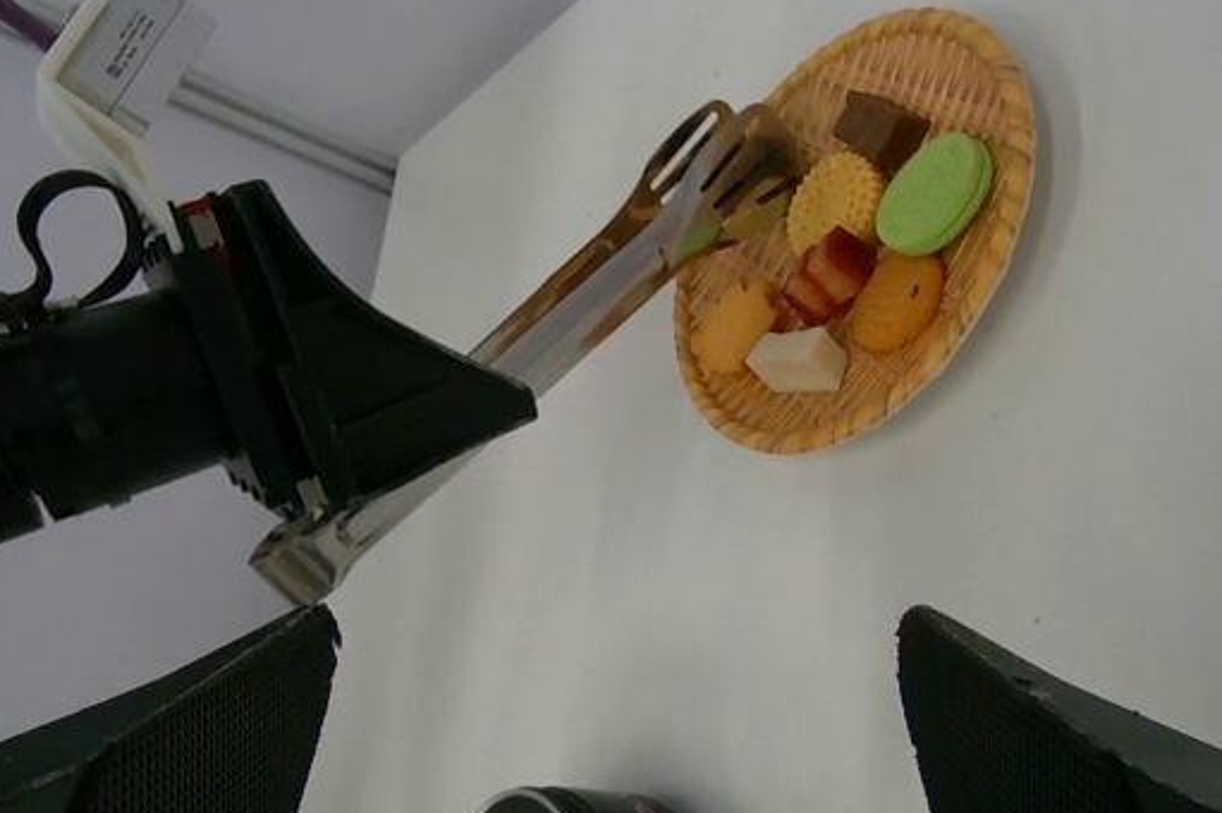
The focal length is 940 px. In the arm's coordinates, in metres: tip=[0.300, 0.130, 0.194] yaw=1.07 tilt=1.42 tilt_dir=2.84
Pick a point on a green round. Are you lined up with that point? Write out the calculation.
Green round: at (938, 187)
Where the gripper would land if lowered vertically: (1154, 747)
Offset right in the image ≈ -0.015 m
Offset up in the image ≈ 0.189 m
Image right, in the arm's axes = (cos(yaw), sin(yaw)) = (cos(1.07), sin(1.07)) = (0.480, 0.877)
Image up, in the arm's axes = (-sin(yaw), cos(yaw)) = (-0.877, 0.480)
Move = offset right · image right + offset up · image up = -0.015 · (0.480, 0.877) + 0.189 · (-0.877, 0.480) = (-0.173, 0.078) m
Target = tip + move = (0.300, 0.130) + (-0.173, 0.078) = (0.127, 0.208) m
Length of the move = √((-0.173)² + 0.078²) = 0.190 m
Lined up (within 0.02 m)? 0.190 ≥ 0.02, so no
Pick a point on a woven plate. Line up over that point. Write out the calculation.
Woven plate: at (933, 60)
Where the gripper would land if lowered vertically: (1154, 747)
Offset right in the image ≈ -0.009 m
Offset up in the image ≈ 0.252 m
Image right, in the arm's axes = (cos(yaw), sin(yaw)) = (cos(1.07), sin(1.07)) = (0.480, 0.877)
Image up, in the arm's axes = (-sin(yaw), cos(yaw)) = (-0.877, 0.480)
Move = offset right · image right + offset up · image up = -0.009 · (0.480, 0.877) + 0.252 · (-0.877, 0.480) = (-0.225, 0.113) m
Target = tip + move = (0.300, 0.130) + (-0.225, 0.113) = (0.075, 0.243) m
Length of the move = √((-0.225)² + 0.113²) = 0.252 m
Lined up already (within 0.02 m)? 0.252 ≥ 0.02, so no
